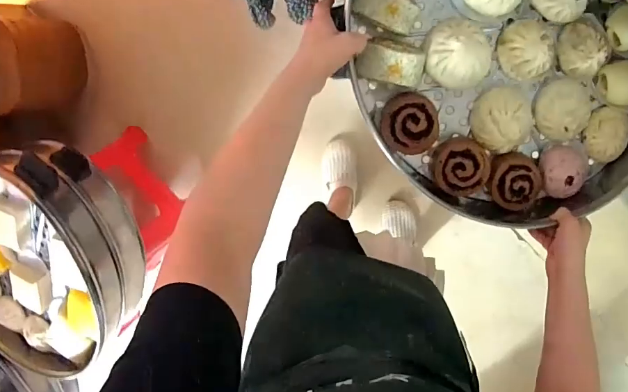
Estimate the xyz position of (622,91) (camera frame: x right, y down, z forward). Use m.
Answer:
(0.446, -0.144, 0.486)

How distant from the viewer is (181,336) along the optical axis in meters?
0.29

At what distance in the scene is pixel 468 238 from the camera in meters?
1.21

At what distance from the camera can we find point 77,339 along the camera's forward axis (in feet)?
2.35

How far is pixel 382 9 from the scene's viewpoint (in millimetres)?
487

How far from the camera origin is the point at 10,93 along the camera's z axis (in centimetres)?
93.0

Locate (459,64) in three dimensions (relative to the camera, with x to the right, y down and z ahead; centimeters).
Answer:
(18.7, -16.8, 51.0)

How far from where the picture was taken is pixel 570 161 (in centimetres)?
53.5

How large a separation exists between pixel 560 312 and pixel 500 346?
3.632 feet

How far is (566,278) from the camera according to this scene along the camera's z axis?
0.46 metres

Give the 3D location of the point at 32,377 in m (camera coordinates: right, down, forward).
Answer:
(-0.717, 0.475, 0.843)

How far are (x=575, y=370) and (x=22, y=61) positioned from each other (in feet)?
4.30

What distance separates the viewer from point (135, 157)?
1255 mm

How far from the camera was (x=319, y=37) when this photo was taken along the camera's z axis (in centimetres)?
43.5

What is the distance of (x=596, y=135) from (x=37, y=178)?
94.4cm
